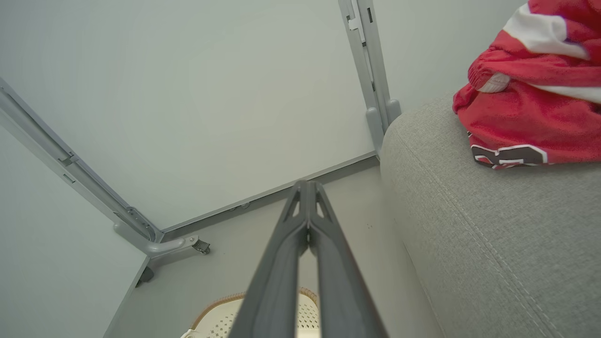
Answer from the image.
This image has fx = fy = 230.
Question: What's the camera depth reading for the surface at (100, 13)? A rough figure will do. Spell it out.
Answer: Fifty-four centimetres.

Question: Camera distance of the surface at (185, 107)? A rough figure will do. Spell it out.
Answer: Sixty-eight centimetres.

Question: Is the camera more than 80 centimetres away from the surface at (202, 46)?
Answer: Nope.

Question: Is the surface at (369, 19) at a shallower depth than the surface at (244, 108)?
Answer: Yep.

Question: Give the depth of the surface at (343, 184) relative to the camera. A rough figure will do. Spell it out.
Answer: Eighty-three centimetres.

